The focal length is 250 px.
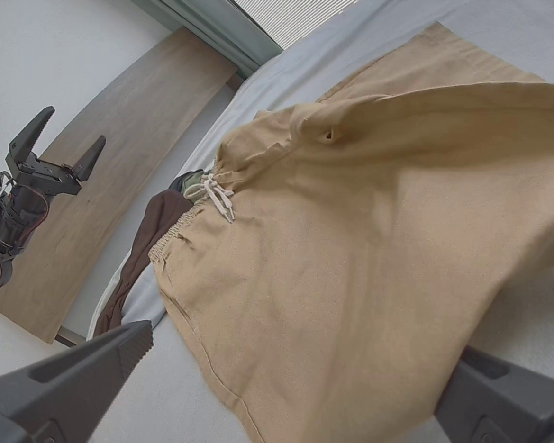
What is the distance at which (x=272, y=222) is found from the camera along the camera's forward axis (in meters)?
0.26

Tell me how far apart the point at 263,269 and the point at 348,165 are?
124mm

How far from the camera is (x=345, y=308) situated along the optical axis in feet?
0.51

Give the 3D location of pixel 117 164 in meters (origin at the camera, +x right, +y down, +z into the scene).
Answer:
(-0.608, -0.210, 0.812)

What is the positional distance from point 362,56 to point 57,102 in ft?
3.65

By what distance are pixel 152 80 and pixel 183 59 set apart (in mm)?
216

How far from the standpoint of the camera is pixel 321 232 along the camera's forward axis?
20.7cm

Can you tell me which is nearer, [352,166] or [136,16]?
[352,166]

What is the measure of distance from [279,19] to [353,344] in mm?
1306

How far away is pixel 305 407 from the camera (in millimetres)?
132

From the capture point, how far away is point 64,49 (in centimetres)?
69.8

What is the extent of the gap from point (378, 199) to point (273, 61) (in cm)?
106.6

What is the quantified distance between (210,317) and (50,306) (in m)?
0.81

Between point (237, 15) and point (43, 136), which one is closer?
point (43, 136)

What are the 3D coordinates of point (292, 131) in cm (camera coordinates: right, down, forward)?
(1.6, -8.6, 22.7)

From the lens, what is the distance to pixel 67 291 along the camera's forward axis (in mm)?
663

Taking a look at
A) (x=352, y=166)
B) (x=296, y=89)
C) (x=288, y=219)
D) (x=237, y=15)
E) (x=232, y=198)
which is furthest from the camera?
(x=237, y=15)

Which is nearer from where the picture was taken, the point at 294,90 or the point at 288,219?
the point at 288,219

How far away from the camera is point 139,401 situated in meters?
0.26

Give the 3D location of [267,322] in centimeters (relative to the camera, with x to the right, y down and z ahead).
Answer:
(-0.7, 8.4, 19.7)

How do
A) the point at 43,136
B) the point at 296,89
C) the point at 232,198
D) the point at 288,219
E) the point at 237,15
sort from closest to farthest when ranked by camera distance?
the point at 288,219, the point at 232,198, the point at 296,89, the point at 43,136, the point at 237,15

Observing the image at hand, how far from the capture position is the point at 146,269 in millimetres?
393

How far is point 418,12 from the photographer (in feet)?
0.94
